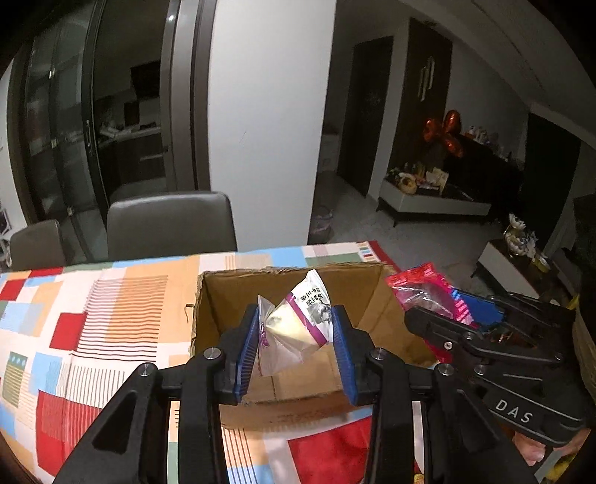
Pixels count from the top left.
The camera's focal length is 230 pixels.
- closer to viewer pixel (236, 133) vs pixel (228, 354): pixel (228, 354)
- pixel (392, 177) camera distance (feet): 7
- pixel (236, 133) to pixel (250, 313) straight line (feet): 4
